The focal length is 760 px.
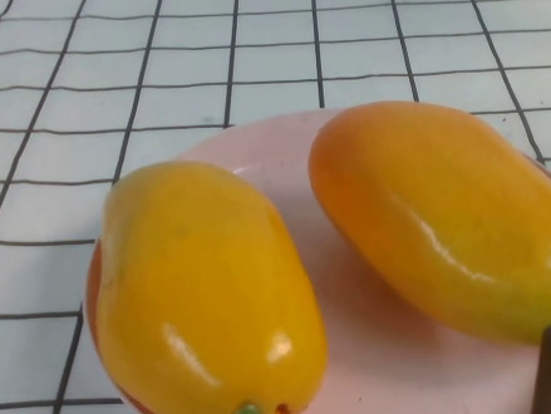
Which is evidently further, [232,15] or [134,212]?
[232,15]

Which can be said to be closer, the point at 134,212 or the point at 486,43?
the point at 134,212

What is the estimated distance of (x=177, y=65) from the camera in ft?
1.388

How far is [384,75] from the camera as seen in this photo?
40.0cm

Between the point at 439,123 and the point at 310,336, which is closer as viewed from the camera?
the point at 310,336

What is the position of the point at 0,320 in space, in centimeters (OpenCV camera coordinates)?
(-10.3, 4.3, 29.0)

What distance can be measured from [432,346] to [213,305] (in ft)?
0.306

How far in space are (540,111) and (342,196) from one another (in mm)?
163

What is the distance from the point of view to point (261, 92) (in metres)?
0.397

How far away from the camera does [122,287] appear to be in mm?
209

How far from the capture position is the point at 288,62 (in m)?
0.418

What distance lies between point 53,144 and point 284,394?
22.4cm

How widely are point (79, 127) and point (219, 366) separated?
0.732ft

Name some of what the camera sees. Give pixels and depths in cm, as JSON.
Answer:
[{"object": "pink plate", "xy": [399, 413], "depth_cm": 24.3}, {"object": "mangoes", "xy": [462, 217], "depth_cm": 22.1}]

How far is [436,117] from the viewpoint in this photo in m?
0.256

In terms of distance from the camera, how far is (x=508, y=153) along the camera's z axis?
243mm

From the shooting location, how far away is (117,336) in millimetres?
205

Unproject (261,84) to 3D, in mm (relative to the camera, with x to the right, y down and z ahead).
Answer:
(-7, -65, 403)
